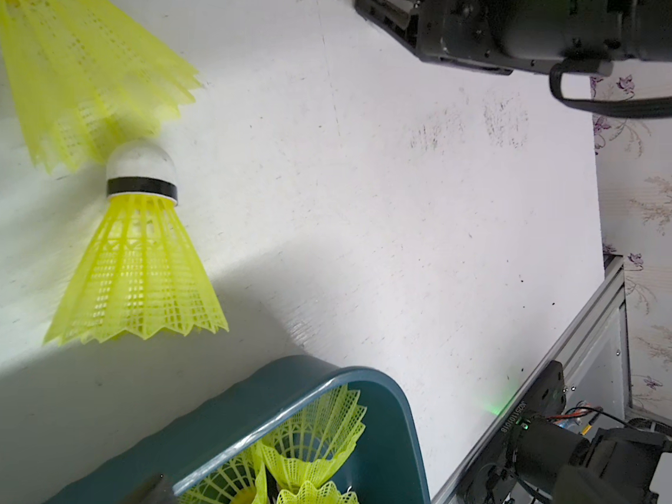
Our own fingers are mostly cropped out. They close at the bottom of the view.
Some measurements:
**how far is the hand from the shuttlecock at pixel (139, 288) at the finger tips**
10.7 centimetres

